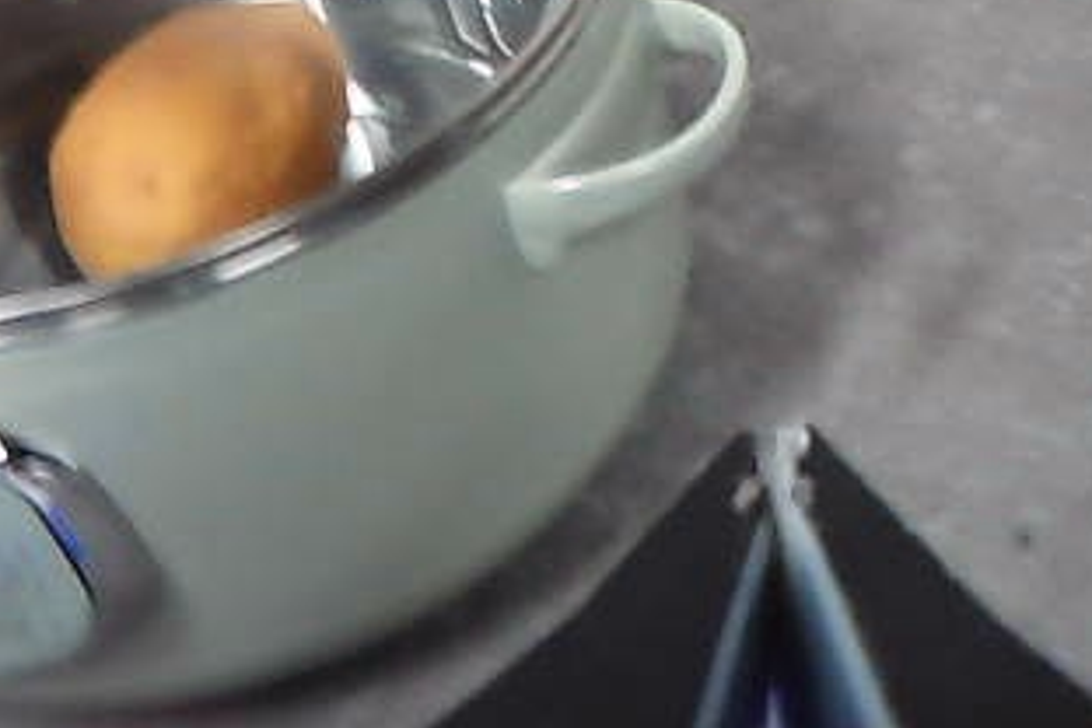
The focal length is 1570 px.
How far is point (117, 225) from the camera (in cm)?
37.4
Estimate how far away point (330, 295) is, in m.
0.300
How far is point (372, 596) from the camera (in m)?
0.347
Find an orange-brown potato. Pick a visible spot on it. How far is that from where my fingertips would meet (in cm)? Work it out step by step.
Where the fingertips would meet: pixel (775, 471), depth ≈ 13.4 cm
Orange-brown potato: pixel (208, 127), depth ≈ 38.2 cm
Forward = object depth - fingertip depth = 38.2 - 13.4 = 24.8 cm
Right of the fingertips ≈ -13.7 cm
Down from the fingertips ≈ -3.5 cm
Distance = sqrt(forward^2 + right^2 + down^2) = sqrt(24.8^2 + (-13.7)^2 + (-3.5)^2) = 28.5 cm
